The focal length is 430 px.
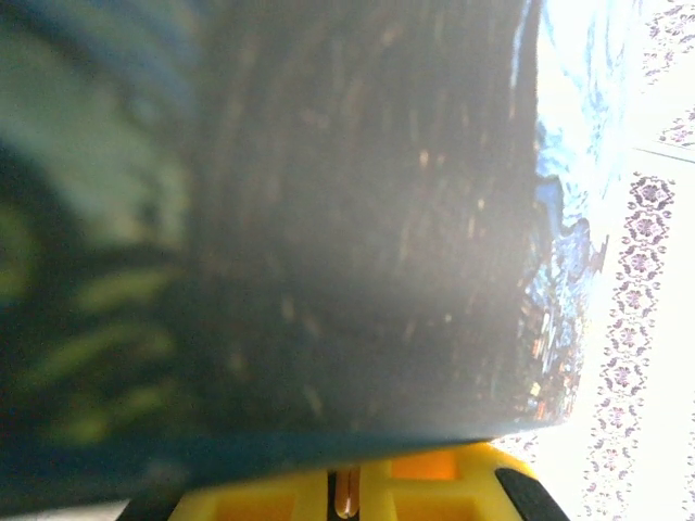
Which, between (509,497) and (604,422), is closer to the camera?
(509,497)

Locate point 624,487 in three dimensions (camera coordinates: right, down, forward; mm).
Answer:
(401, 315, 595)

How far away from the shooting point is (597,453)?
0.606 m

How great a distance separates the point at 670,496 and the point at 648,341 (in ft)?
0.700

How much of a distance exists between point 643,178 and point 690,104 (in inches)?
5.16

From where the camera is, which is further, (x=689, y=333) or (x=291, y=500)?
(x=689, y=333)

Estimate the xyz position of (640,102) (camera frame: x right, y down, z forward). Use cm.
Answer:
(43.4, -23.4, 61.2)

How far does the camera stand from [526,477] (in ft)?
0.200

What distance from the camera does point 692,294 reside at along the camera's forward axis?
0.651 meters

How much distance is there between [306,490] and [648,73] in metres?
0.711

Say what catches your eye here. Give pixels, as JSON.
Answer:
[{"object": "key", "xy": [348, 494]}]

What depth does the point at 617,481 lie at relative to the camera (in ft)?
1.960

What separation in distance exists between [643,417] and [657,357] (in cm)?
9.1

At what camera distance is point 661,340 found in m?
0.637

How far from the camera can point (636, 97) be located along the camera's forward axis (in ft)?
1.976

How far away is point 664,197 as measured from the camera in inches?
26.97

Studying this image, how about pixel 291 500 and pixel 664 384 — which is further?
pixel 664 384

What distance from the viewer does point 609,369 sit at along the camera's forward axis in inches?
24.81
